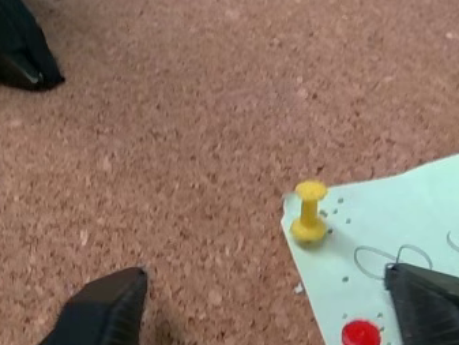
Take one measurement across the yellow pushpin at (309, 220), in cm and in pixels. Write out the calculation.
True size ≈ 1.4 cm
Endpoints: (309, 180), (309, 244)
Size in the image = 244 - 180 = 64 px
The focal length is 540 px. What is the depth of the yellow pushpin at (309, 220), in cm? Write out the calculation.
Distance from the camera = focal length * true size / size in the image = 540 * 1.4 / 64 = 11.8 cm
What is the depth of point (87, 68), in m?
0.172
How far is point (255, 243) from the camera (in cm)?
12.2
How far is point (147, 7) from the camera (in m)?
0.196
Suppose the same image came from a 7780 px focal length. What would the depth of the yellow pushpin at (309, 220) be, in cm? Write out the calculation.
Distance from the camera = focal length * true size / size in the image = 7780 * 1.4 / 64 = 170.2 cm
